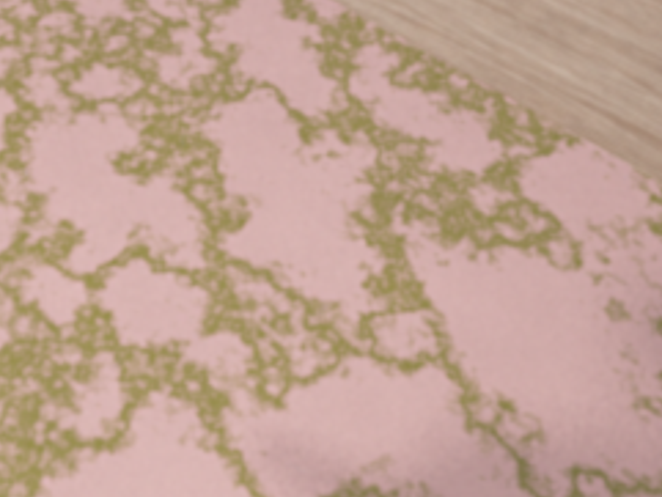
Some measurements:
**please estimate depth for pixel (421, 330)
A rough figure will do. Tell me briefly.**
The range from the camera to pixel (421, 330) is 0.35 meters.

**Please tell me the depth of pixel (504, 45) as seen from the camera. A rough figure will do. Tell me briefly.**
The range from the camera to pixel (504, 45) is 1.69 meters.

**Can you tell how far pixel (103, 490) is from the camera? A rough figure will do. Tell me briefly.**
In this image, the depth of pixel (103, 490) is roughly 0.27 meters.

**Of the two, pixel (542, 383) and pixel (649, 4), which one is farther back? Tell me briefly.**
In this photo, of pixel (542, 383) and pixel (649, 4), the more distant one is pixel (649, 4).

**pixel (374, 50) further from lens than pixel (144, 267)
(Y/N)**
Y.

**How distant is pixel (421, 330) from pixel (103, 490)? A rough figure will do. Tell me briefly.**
The direct distance between pixel (103, 490) and pixel (421, 330) works out to 0.17 meters.

